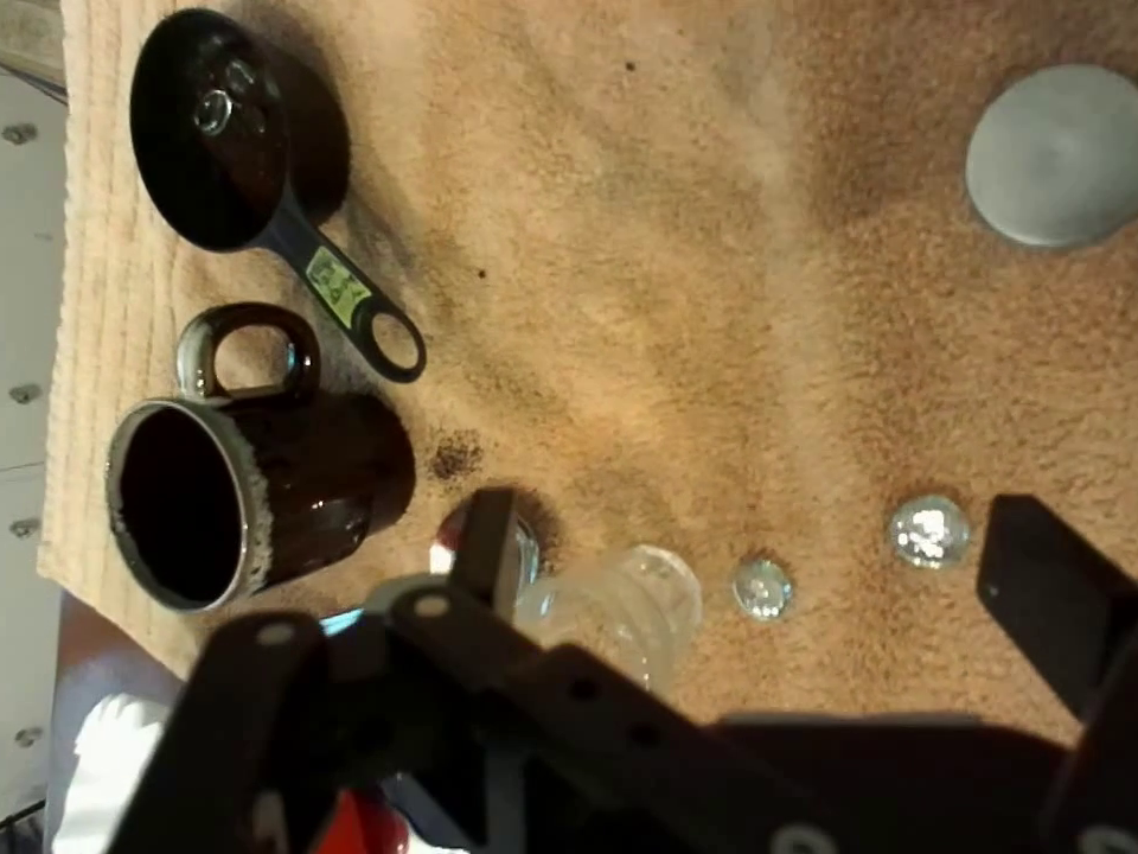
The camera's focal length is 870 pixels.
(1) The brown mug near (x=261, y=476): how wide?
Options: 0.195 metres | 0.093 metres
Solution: 0.093 metres
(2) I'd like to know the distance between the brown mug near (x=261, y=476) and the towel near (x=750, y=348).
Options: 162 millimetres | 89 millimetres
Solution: 162 millimetres
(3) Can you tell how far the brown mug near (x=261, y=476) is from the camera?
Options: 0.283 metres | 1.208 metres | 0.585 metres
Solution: 0.283 metres
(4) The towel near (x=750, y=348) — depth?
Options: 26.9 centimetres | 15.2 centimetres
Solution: 26.9 centimetres
